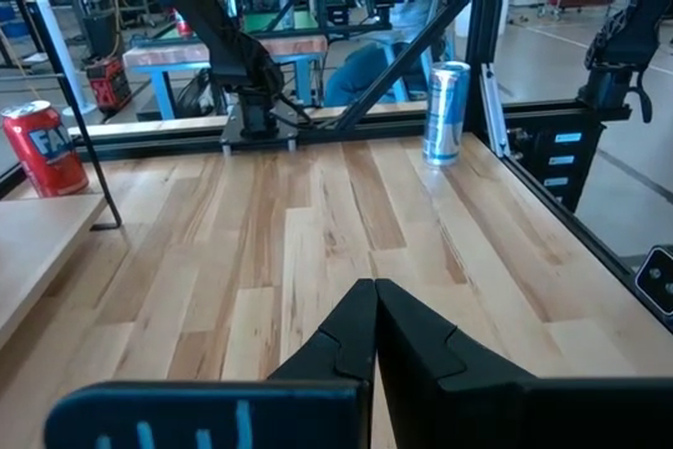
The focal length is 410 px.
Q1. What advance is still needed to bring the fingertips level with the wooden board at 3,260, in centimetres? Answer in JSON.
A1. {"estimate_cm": 24.1}

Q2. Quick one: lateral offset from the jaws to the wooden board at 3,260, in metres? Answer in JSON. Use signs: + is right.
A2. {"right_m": -0.323}

